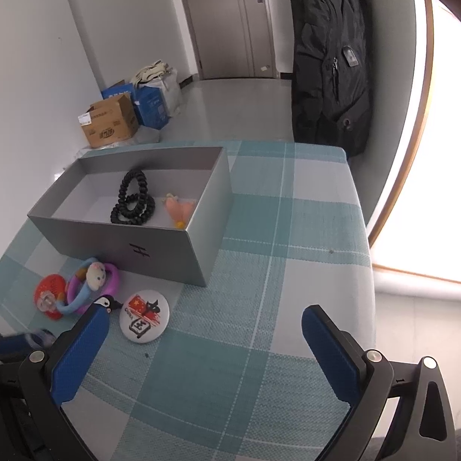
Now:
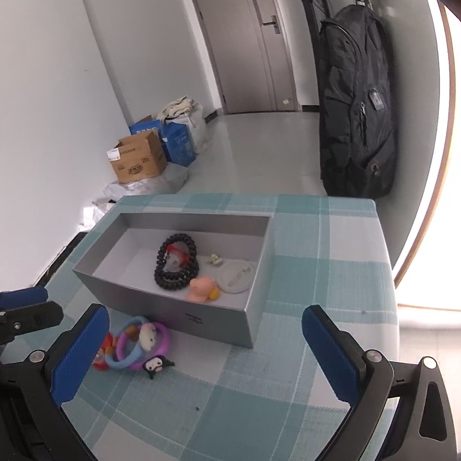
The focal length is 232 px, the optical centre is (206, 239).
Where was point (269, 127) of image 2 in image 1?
[245, 92]
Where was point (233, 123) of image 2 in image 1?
[209, 88]
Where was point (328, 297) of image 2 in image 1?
[291, 234]
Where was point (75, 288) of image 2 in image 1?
[36, 242]
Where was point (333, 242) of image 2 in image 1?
[297, 183]
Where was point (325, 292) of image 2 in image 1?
[288, 229]
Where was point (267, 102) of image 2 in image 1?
[245, 69]
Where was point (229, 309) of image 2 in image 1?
[169, 230]
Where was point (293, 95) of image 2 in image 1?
[272, 62]
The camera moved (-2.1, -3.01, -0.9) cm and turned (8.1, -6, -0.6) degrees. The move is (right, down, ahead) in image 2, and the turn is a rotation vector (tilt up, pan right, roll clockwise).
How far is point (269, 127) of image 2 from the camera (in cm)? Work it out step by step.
Same point in image 1: (245, 92)
Lens distortion: too large to triangulate
Depth ~ 177.1 cm
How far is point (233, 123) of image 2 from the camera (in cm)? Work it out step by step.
Same point in image 1: (209, 88)
Lens distortion: too large to triangulate
Depth ~ 203.0 cm
